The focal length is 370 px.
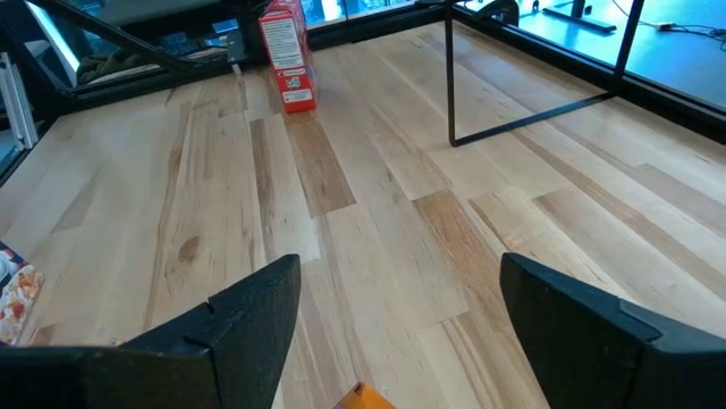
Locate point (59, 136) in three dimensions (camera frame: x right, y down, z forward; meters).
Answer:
(-0.474, -0.103, 0.555)

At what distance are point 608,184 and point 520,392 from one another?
0.202 m

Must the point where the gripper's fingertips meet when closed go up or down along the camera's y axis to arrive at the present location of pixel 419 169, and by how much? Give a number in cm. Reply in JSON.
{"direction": "up", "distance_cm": 5.2}

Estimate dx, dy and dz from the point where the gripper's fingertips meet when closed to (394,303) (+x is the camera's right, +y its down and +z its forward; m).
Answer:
(0.006, 0.050, 0.144)

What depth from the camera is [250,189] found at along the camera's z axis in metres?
0.380

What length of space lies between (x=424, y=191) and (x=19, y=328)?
1.118 ft

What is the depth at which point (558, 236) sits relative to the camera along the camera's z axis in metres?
0.276

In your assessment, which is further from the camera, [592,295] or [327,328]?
[327,328]

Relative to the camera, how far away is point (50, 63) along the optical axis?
2.015ft

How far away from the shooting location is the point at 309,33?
69.9cm

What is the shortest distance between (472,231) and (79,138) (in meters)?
0.586

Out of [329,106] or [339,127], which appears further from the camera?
[329,106]

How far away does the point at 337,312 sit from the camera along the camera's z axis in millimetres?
254

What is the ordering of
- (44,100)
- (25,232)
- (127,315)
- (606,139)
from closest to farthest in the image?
(127,315)
(606,139)
(25,232)
(44,100)

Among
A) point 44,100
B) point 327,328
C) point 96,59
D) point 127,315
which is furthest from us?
point 96,59

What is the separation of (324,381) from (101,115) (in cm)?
61.6

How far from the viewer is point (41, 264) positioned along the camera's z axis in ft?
1.107

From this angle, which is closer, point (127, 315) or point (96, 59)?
point (127, 315)

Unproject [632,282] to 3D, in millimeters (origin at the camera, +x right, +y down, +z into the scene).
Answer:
(172, 51, 239)

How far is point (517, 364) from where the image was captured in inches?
8.31

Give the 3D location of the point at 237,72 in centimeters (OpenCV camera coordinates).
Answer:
(-23.3, -23.1, 64.2)

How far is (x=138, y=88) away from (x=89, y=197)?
308 millimetres

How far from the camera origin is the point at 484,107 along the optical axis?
0.436m

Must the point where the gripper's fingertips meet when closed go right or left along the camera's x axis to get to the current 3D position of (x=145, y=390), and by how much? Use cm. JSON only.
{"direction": "left", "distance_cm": 3.8}

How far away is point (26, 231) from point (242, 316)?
459 mm

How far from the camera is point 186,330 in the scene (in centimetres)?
6.3

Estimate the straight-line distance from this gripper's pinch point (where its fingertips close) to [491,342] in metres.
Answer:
0.146
